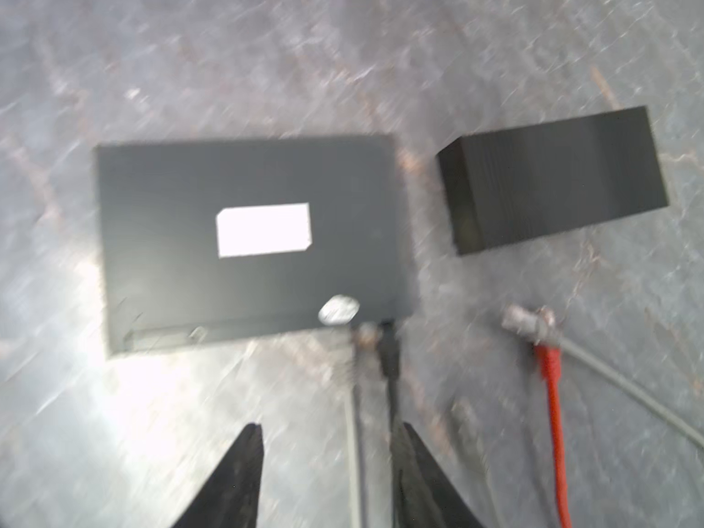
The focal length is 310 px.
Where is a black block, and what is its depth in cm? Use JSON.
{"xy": [549, 181], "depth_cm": 19.1}
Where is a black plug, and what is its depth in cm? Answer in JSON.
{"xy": [387, 345], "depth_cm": 17.9}
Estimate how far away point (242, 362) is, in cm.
18.3
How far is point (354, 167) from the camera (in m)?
0.174
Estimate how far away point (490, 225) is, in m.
0.182
